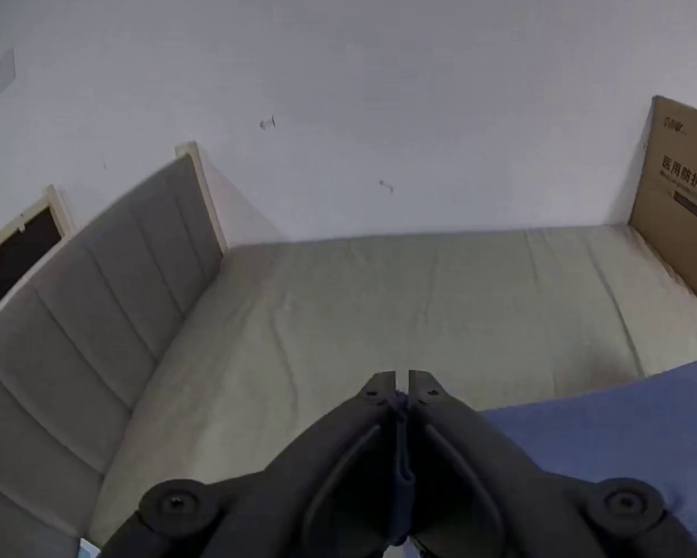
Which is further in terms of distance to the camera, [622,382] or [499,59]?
[499,59]

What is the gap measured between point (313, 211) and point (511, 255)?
637 mm

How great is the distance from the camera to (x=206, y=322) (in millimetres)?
858

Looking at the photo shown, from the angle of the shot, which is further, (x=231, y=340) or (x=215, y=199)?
(x=215, y=199)

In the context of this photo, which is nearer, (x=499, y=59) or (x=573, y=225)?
(x=499, y=59)

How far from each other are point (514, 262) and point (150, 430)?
3.382 feet

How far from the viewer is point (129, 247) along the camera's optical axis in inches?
24.91

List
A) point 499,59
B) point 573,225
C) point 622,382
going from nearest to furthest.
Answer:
point 622,382
point 499,59
point 573,225

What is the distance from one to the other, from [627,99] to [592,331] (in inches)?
29.99

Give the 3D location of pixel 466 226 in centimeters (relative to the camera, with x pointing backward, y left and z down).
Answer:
(-99.8, -38.8, -17.2)

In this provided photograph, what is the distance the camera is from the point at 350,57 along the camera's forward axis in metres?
0.722

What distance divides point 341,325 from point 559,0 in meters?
1.065

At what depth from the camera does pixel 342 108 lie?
81.4 cm

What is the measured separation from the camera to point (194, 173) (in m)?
0.886

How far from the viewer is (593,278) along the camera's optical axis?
0.714 meters

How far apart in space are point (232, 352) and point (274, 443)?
0.912 feet

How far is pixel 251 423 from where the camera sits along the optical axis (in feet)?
1.946

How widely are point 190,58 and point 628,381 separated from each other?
140.2 cm

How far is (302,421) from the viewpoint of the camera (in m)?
0.584

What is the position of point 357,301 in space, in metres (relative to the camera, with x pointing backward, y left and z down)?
(-0.826, -0.022, 0.058)

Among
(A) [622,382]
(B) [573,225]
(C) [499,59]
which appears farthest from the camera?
(B) [573,225]

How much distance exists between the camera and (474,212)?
3.160 feet

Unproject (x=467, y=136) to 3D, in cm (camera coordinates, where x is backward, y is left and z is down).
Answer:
(-81.8, -33.5, -41.1)
